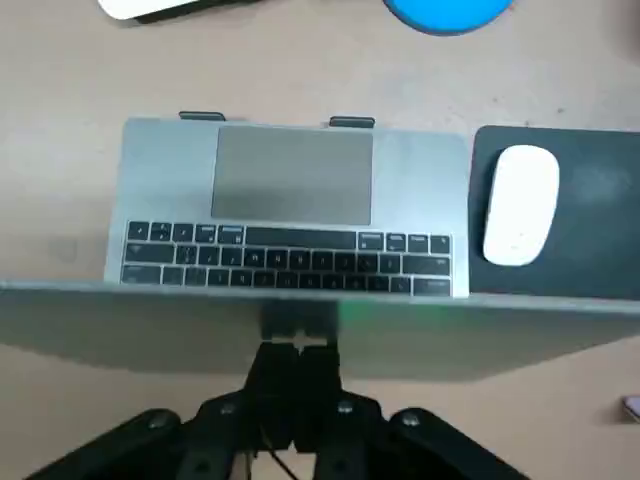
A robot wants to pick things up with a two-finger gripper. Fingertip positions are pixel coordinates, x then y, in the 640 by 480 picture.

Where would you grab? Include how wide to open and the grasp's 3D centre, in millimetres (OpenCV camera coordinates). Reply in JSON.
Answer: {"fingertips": [[465, 229], [551, 232]], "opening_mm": 84, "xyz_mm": [180, -13, 373]}

